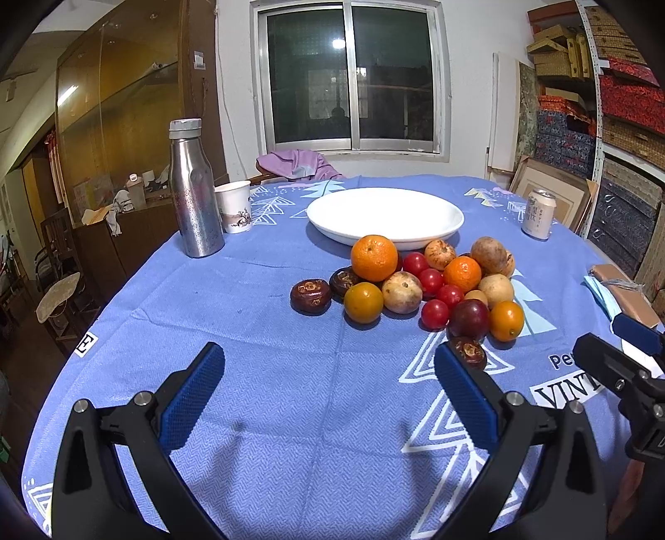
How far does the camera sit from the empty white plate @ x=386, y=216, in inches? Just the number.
17.3

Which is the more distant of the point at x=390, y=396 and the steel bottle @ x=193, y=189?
steel bottle @ x=193, y=189

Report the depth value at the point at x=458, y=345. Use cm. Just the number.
17.7

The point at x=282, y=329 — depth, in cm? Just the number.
23.4

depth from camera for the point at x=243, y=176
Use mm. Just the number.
1463

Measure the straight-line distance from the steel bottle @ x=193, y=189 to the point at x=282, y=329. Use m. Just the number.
0.243

